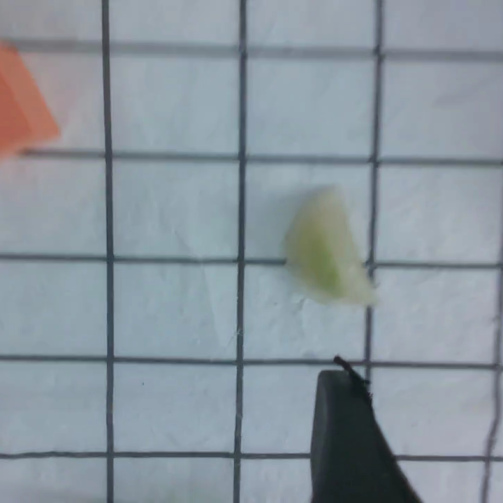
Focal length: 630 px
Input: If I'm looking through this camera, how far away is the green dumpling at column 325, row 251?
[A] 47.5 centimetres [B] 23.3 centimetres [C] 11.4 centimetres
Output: B
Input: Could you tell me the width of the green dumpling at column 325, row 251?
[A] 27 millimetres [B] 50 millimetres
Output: A
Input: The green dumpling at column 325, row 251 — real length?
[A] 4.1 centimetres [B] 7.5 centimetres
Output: A
